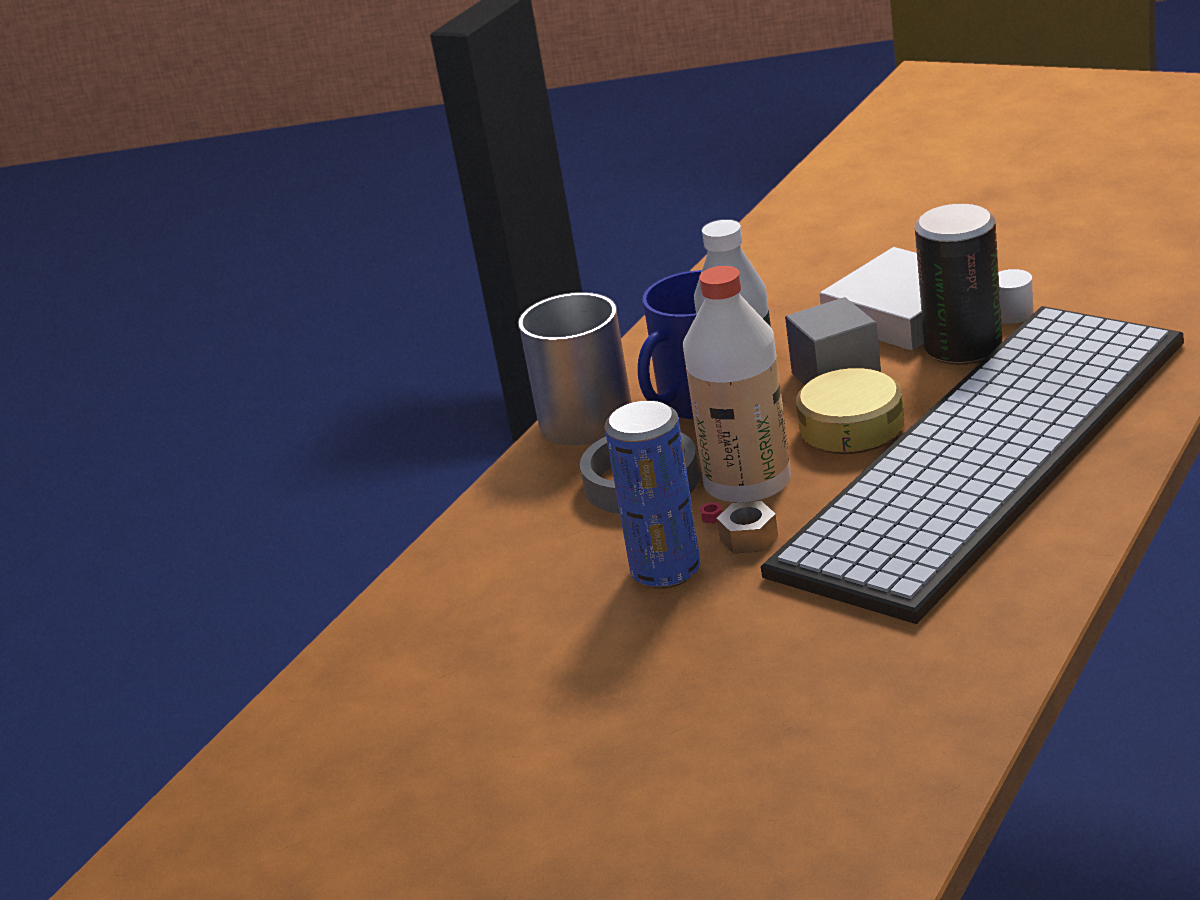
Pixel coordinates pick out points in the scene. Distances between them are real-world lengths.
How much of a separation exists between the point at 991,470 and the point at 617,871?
47.3cm

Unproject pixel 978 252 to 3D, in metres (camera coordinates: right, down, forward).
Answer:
(0.309, -0.161, 1.636)

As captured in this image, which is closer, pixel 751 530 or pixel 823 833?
pixel 823 833

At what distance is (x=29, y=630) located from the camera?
311.3 cm

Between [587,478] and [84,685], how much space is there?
160.7 centimetres

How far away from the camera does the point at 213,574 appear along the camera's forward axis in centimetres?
317.1

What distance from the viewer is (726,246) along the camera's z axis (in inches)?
61.03

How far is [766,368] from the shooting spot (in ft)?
4.96

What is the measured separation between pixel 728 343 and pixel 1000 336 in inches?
12.36

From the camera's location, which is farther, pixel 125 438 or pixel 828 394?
pixel 125 438

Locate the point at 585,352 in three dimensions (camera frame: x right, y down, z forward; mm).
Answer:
(-12, -79, 1631)

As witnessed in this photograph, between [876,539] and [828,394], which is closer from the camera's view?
[876,539]

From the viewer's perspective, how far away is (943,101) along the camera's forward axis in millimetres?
2194

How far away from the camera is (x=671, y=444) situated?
141.7 cm

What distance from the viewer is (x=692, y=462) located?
1578mm

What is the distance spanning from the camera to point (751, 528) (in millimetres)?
1488

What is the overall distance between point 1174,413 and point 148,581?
6.573ft
